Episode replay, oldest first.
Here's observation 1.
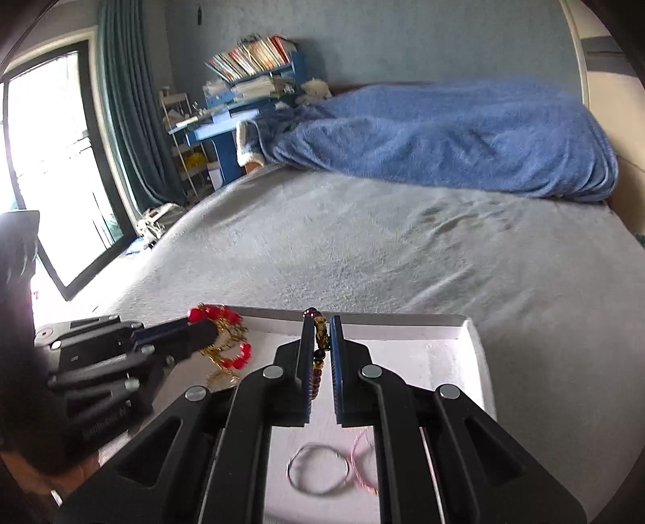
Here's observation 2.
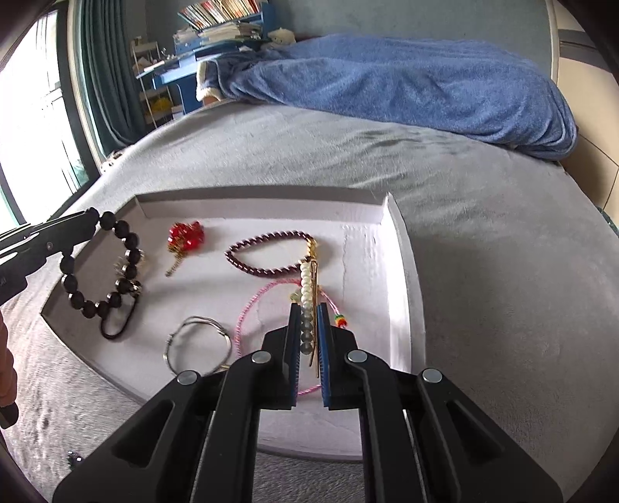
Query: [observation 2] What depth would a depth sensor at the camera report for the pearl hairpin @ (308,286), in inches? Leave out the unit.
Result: 5.1
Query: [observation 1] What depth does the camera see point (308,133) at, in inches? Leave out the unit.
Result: 31.3
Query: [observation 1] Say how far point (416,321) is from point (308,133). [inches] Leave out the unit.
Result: 31.0
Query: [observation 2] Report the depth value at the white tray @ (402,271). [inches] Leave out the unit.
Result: 5.6
